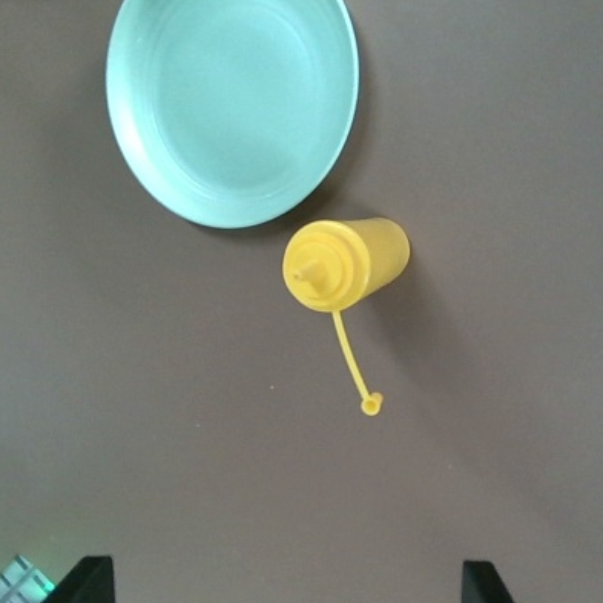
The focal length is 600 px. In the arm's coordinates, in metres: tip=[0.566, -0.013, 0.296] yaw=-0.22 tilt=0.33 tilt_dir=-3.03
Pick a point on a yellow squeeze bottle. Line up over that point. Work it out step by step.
Yellow squeeze bottle: pixel (336, 261)
Where the gripper would land: (438, 352)
Error right in the picture ≈ -0.031 m
Error up in the picture ≈ 0.076 m
Picture right, in the arm's axes = (cos(yaw), sin(yaw)) = (cos(-0.22), sin(-0.22)) = (0.976, -0.218)
Picture up, in the arm's axes = (-sin(yaw), cos(yaw)) = (0.218, 0.976)
Move = error right × picture right + error up × picture up = -0.031 × (0.976, -0.218) + 0.076 × (0.218, 0.976) = (-0.014, 0.081) m
Goal = tip + move = (0.566, -0.013) + (-0.014, 0.081) = (0.552, 0.068) m
Distance to move = √((-0.014)² + 0.081²) = 0.082 m
Lined up to begin with (within 0.02 m)? 0.082 ≥ 0.02, so no
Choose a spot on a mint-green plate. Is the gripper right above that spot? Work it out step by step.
Mint-green plate: pixel (233, 79)
Where the gripper would land: (438, 352)
Error right in the picture ≈ -0.155 m
Error up in the picture ≈ 0.199 m
Picture right, in the arm's axes = (cos(yaw), sin(yaw)) = (cos(-0.22), sin(-0.22)) = (0.976, -0.218)
Picture up, in the arm's axes = (-sin(yaw), cos(yaw)) = (0.218, 0.976)
Move = error right × picture right + error up × picture up = -0.155 × (0.976, -0.218) + 0.199 × (0.218, 0.976) = (-0.108, 0.228) m
Goal = tip + move = (0.566, -0.013) + (-0.108, 0.228) = (0.458, 0.215) m
Distance to move = √((-0.108)² + 0.228²) = 0.252 m
Lined up (within 0.02 m)? 0.252 ≥ 0.02, so no
